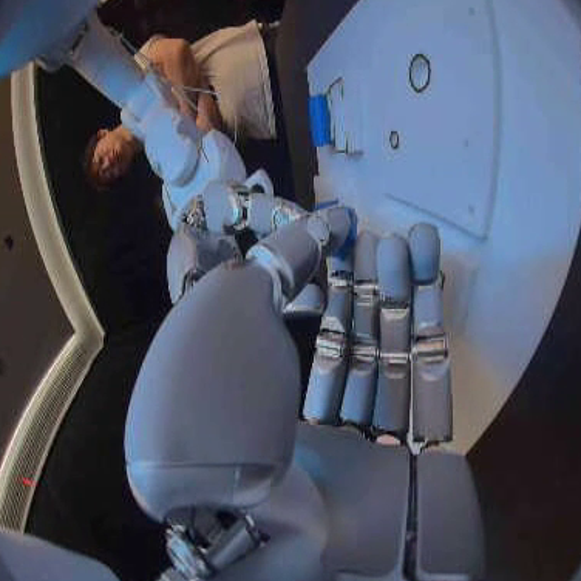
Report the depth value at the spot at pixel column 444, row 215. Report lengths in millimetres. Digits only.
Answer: 112
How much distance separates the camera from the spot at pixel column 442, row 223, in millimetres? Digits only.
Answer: 121
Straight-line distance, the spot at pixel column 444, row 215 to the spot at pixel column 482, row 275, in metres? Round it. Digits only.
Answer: 0.04
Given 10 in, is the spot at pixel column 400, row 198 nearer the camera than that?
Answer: Yes
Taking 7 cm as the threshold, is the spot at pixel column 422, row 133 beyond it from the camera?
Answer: Yes
